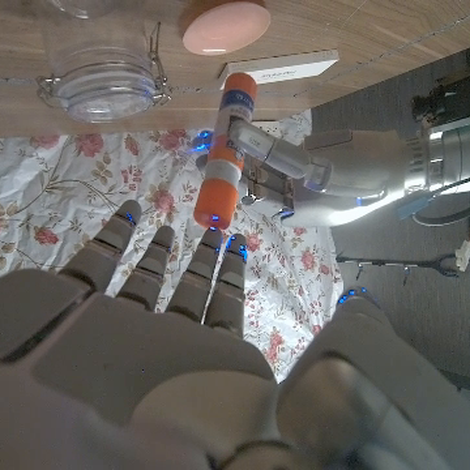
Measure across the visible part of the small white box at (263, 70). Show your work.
Physical size ~ 19.4 cm
Edges: (220, 76), (335, 61)
Apparent size = sqrt((335 - 220)**2 + (76 - 61)**2) = 116 px
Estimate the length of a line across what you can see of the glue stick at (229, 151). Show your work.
Physical size ~ 2.2 cm
Edges: (212, 147), (242, 155)
Apparent size = sqrt((242 - 212)**2 + (155 - 147)**2) = 31 px
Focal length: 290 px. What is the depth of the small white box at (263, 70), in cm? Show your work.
Distance from the camera = focal length * physical size / apparent size = 290 * 19.4 / 116 = 48.5 cm
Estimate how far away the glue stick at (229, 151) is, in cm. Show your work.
Distance from the camera = focal length * physical size / apparent size = 290 * 2.2 / 31 = 20.6 cm
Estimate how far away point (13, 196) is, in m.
0.575
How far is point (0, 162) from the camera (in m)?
0.558
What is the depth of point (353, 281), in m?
2.198
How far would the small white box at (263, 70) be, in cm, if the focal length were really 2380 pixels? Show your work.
Distance from the camera = focal length * physical size / apparent size = 2380 * 19.4 / 116 = 398.0 cm
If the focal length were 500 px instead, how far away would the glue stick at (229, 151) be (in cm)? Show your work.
Distance from the camera = focal length * physical size / apparent size = 500 * 2.2 / 31 = 35.5 cm
